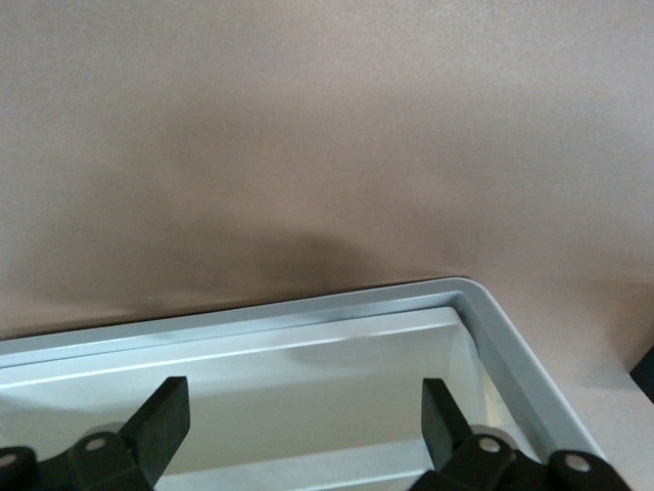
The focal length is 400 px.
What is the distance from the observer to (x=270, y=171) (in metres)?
0.169

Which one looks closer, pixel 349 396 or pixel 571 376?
pixel 349 396

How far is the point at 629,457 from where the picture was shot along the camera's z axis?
31.9 cm

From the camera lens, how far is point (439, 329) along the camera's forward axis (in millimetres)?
191

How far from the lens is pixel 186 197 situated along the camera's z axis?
0.567 ft

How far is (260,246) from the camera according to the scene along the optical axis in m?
0.189

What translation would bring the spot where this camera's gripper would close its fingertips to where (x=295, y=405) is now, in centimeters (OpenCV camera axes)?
(-0.9, 2.4, 5.4)

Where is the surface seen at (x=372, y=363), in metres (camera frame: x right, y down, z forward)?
(0.021, 0.058, 0.202)

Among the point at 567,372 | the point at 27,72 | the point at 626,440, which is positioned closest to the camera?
the point at 27,72

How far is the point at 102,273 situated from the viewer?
0.628 ft

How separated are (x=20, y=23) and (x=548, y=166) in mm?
210

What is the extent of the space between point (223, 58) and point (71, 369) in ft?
0.523

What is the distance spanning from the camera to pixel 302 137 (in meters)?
0.162

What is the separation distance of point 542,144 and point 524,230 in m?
0.043

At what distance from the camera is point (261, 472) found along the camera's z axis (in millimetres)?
135

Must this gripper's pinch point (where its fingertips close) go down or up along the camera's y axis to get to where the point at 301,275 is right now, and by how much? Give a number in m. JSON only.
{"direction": "up", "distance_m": 0.049}

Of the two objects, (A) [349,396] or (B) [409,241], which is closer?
(B) [409,241]

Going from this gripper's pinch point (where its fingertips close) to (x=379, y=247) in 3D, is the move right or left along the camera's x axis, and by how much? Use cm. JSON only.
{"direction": "right", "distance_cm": 3.4}

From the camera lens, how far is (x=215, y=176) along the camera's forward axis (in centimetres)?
16.8

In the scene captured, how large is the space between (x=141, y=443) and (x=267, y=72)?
0.131 metres

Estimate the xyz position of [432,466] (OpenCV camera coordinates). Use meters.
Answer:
(0.035, 0.073, 0.133)

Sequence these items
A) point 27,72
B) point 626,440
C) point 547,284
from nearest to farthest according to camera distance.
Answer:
1. point 27,72
2. point 547,284
3. point 626,440

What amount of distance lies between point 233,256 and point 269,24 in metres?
0.101

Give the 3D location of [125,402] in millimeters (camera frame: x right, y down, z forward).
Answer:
(-104, 78, 200)

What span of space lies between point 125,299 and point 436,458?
0.163 m

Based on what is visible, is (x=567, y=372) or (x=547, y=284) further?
(x=567, y=372)

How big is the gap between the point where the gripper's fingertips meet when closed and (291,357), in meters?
0.031
